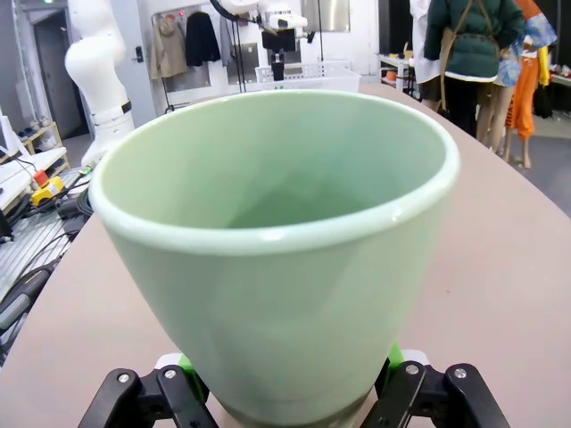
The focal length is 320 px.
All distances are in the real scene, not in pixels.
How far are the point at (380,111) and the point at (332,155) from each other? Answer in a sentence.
The point at (332,155) lies at a distance from the point at (380,111) of about 26 mm.

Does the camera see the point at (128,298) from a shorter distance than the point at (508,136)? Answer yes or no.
Yes.

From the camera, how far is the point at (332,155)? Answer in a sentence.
The camera depth at the point at (332,155) is 118 mm.

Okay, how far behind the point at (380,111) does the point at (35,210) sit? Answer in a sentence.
The distance from the camera to the point at (35,210) minus the distance to the point at (380,111) comes out to 549 mm.

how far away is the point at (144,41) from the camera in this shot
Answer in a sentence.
The camera's distance to the point at (144,41) comes out to 2976 mm.

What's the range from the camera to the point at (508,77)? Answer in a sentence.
The range from the camera to the point at (508,77) is 1510 mm.

